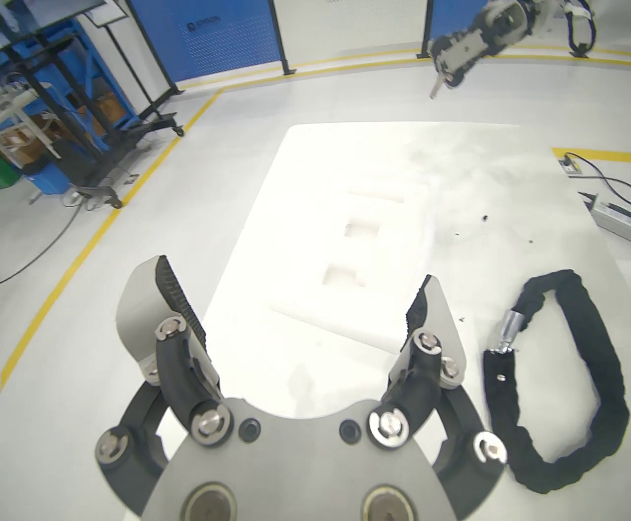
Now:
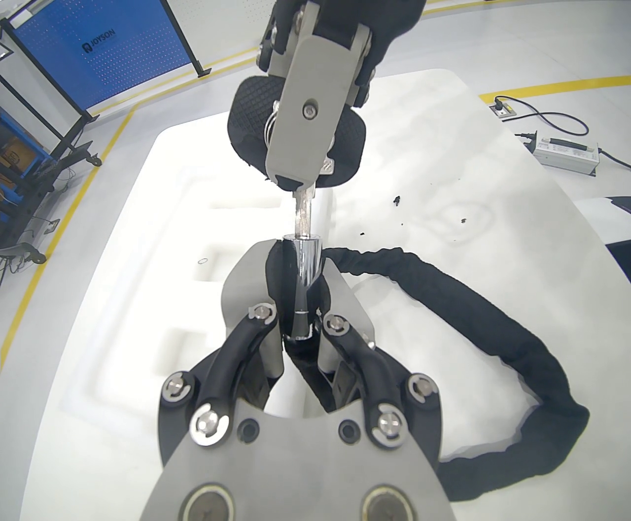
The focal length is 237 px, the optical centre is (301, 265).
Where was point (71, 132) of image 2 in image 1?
[159, 100]
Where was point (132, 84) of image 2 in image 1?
[222, 68]
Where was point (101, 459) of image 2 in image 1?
[266, 333]
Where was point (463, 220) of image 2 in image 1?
[530, 241]
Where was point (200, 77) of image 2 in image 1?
[285, 75]
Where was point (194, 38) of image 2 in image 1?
[289, 39]
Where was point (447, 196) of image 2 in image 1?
[522, 223]
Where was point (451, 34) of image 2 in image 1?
[534, 83]
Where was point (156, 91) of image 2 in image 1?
[242, 79]
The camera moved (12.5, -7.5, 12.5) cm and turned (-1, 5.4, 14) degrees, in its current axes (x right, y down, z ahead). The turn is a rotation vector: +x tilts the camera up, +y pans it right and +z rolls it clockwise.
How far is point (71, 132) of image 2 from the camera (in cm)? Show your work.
In image 1: (159, 100)
Lens distortion: too large to triangulate
Depth by eye: about 243.6 cm
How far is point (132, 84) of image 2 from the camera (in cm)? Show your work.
In image 1: (222, 68)
Lens distortion: too large to triangulate
Depth by eye: about 245.0 cm
